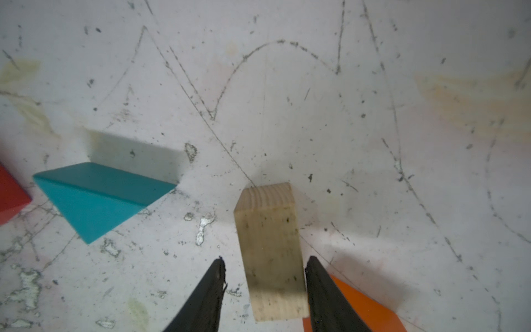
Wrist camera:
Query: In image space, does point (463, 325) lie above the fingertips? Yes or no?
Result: No.
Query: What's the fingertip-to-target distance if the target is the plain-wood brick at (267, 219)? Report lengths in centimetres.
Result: It measures 3.2 centimetres.
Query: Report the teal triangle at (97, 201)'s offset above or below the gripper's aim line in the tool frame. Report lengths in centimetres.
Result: You'd move 3.4 centimetres up.
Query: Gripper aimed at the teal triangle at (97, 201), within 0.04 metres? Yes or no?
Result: No.
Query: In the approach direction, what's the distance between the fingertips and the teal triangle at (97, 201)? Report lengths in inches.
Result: Looks like 0.3 inches.
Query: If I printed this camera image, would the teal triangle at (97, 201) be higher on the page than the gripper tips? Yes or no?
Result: Yes.
